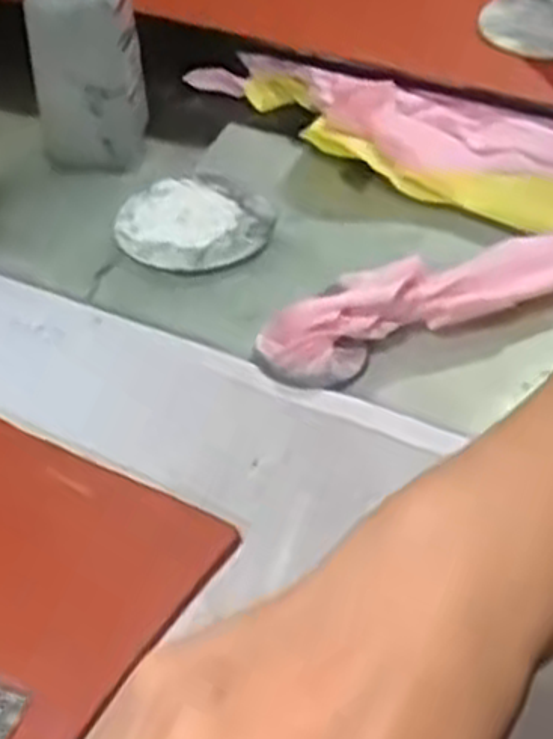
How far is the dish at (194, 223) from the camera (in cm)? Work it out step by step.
Opposite edges: (113, 223), (274, 223)
Actual size ≈ 8.7 cm
Size in the image = 274 - 113 = 161 px
Focal length ≈ 1120 px
Depth = focal length * actual size / size in the image = 1120 * 8.7 / 161 = 60.5 cm
